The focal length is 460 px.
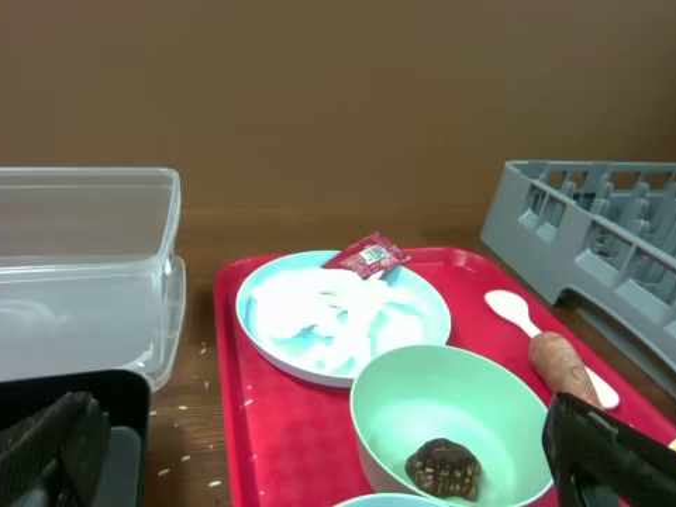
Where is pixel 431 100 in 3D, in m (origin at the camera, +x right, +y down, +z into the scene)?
(0.124, -0.203, 0.610)

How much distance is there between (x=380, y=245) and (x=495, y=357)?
6.04 inches

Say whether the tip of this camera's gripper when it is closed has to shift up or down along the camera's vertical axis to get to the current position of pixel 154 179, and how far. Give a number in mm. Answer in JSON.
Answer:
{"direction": "up", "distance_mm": 102}

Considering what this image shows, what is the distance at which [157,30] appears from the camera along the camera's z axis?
1.616ft

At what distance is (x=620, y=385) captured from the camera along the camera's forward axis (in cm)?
35.2

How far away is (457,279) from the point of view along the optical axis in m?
0.49

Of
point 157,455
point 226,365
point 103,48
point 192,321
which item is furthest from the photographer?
point 103,48

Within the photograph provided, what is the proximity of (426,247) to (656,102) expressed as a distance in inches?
18.77

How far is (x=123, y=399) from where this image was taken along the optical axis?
0.28m

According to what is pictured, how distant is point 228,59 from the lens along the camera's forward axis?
525 mm

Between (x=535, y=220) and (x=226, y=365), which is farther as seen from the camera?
(x=535, y=220)

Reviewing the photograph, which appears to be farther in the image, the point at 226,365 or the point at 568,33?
the point at 568,33

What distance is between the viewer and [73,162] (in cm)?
53.5

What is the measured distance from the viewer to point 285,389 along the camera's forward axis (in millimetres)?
332

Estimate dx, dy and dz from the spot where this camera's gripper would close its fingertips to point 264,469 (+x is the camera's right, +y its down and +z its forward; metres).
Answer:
(-0.041, 0.097, 0.180)

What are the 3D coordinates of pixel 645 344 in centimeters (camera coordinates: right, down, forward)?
(25.6, 7.6, 38.3)

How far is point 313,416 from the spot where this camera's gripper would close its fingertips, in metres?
0.23

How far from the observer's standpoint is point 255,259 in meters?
0.47

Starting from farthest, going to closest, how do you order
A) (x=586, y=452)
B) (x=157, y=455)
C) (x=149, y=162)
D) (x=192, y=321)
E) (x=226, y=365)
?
(x=149, y=162) → (x=192, y=321) → (x=226, y=365) → (x=157, y=455) → (x=586, y=452)

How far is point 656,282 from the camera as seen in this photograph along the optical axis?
378 mm

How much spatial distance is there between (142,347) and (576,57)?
25.73 inches

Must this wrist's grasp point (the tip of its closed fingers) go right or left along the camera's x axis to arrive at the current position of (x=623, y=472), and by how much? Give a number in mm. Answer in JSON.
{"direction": "right", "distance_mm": 48}

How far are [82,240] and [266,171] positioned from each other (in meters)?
0.25

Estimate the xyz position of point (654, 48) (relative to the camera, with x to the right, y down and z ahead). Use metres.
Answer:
(0.447, -0.290, 0.654)

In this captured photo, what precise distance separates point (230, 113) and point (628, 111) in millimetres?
588

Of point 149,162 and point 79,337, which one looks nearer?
point 79,337
